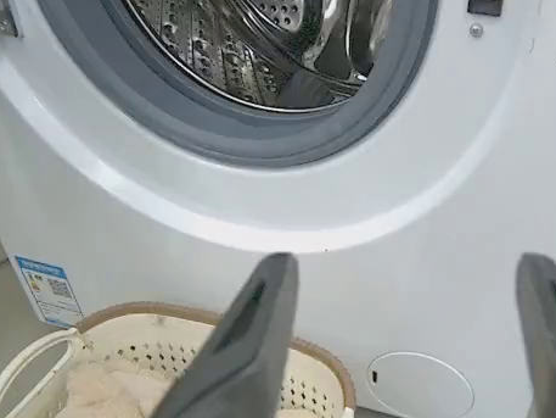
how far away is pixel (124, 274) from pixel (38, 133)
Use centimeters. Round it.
around 17 centimeters
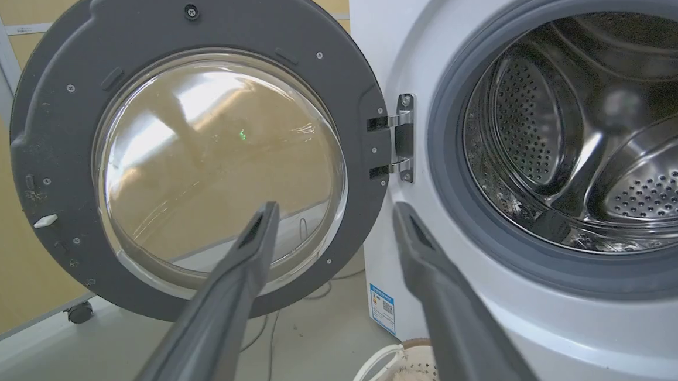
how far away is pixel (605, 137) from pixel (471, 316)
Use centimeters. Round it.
around 72 centimeters
